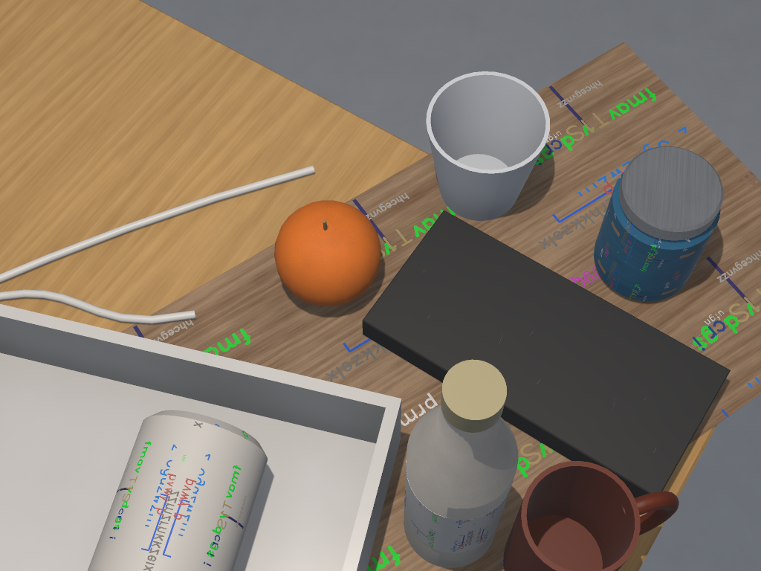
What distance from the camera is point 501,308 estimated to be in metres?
0.76

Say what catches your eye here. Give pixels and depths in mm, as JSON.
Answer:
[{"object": "jar", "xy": [658, 223], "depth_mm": 702}, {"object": "bottle", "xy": [460, 468], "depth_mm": 560}]

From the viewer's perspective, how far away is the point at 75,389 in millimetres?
760

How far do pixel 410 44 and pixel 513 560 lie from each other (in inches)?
58.07

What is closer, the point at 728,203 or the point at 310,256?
the point at 310,256

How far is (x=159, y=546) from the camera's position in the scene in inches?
24.75

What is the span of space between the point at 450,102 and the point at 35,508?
39.3cm

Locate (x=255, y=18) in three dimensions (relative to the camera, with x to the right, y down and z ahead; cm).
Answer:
(-23.0, -48.8, 203.7)

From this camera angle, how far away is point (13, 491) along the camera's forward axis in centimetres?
72.7

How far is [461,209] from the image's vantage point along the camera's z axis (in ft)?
2.66

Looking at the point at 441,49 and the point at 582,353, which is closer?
the point at 582,353

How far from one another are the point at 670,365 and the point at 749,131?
4.250 ft

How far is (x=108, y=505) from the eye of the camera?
2.372 feet

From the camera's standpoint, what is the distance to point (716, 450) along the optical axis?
1658mm

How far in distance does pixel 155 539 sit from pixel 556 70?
1514 millimetres

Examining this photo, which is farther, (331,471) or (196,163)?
(196,163)

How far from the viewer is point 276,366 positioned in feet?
2.52

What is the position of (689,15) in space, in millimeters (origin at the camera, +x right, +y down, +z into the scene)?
(565, -493, 2033)
